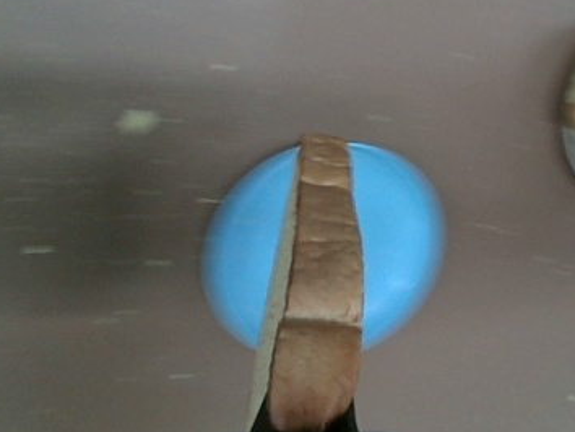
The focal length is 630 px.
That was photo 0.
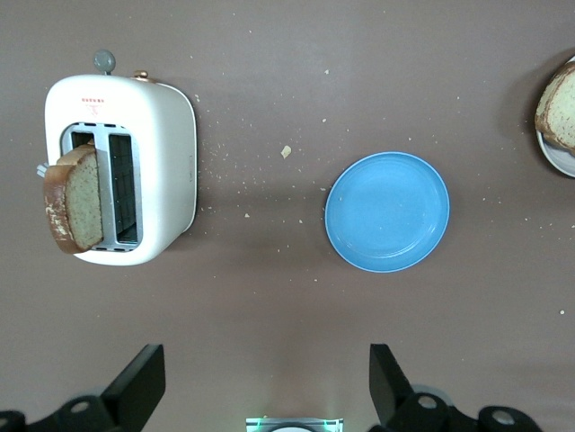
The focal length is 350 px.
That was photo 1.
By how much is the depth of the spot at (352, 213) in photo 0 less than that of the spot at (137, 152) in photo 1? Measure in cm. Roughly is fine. 21 centimetres
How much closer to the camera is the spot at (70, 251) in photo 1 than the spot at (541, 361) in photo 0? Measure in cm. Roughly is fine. 31 centimetres
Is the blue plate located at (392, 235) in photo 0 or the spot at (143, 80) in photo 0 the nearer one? The spot at (143, 80) in photo 0
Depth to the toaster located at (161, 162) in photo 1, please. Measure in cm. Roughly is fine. Roughly 40 centimetres
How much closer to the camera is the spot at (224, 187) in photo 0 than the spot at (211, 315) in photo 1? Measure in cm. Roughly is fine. 11 centimetres
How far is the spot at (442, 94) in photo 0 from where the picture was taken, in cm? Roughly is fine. Roughly 54 centimetres
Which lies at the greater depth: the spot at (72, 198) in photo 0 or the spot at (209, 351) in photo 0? The spot at (209, 351) in photo 0
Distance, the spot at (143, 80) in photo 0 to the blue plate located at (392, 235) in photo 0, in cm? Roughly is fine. Roughly 25 centimetres
